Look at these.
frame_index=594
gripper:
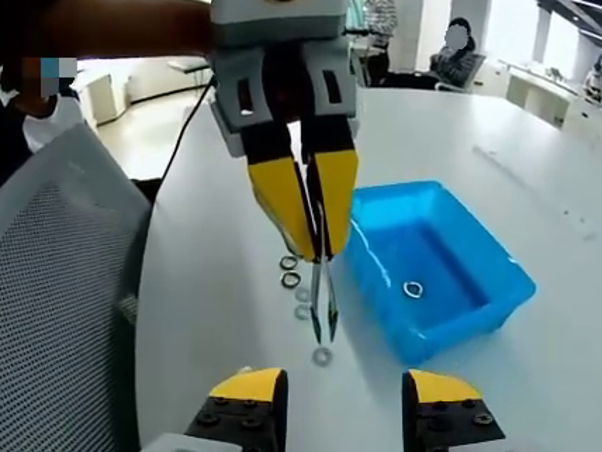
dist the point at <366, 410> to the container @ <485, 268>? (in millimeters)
Approximately 165 millimeters.
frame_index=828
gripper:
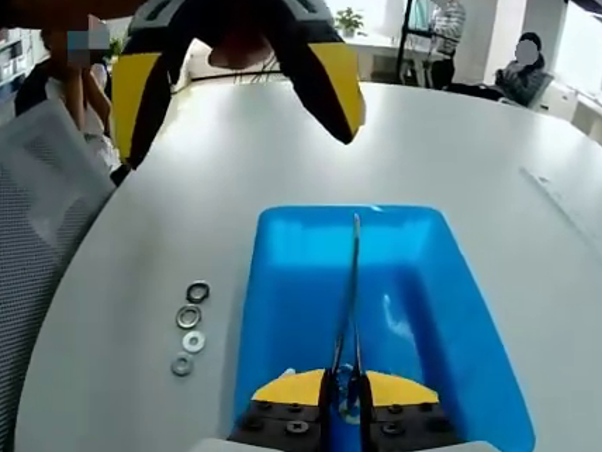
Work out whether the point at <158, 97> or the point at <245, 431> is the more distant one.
The point at <158, 97>.
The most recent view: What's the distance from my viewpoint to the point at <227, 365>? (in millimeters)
Approximately 163 millimeters.
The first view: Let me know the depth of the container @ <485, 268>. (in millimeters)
Approximately 230 millimeters.
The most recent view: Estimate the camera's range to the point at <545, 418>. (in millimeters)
Approximately 108 millimeters.
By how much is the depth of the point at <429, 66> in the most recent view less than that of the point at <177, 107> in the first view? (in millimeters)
1334 millimeters.
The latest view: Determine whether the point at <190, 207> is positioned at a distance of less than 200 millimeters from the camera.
No.
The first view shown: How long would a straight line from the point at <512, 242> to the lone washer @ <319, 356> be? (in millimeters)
Approximately 267 millimeters.
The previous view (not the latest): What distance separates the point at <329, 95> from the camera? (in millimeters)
Approximately 145 millimeters.
